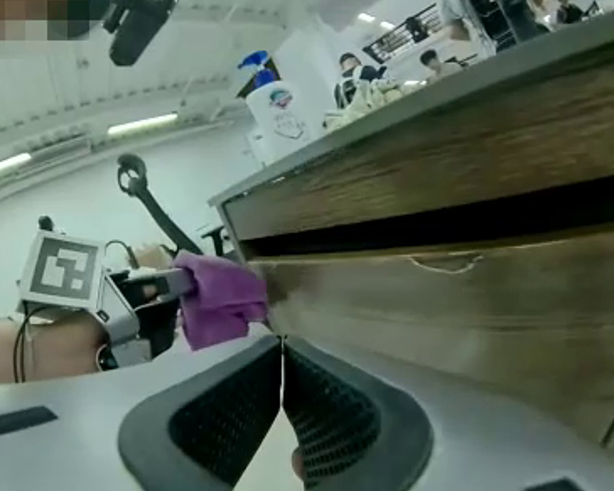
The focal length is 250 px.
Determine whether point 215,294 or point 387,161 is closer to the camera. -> Point 387,161.
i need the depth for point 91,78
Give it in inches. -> 79.1 in.
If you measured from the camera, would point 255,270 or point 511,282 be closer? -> Point 511,282.
